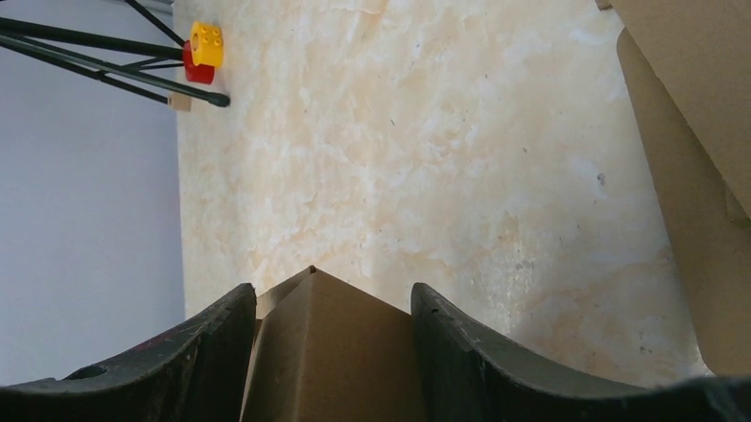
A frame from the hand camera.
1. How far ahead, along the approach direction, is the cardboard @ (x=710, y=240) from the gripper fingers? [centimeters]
2.4
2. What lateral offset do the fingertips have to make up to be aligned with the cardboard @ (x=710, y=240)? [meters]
right: 0.152
